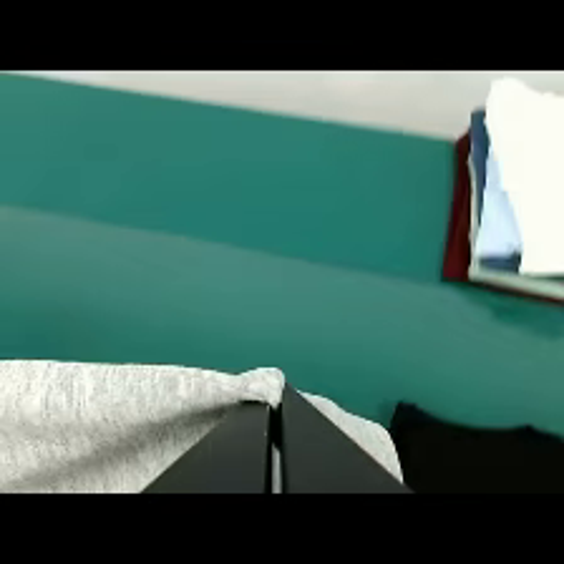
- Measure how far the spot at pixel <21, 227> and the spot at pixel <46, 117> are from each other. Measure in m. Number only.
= 0.250
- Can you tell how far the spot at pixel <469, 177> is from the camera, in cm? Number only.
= 83.4
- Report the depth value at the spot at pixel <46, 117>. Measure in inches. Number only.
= 39.0
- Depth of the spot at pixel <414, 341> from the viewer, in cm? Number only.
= 71.9
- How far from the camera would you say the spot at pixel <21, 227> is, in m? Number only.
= 0.855
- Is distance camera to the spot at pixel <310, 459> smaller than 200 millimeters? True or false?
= true
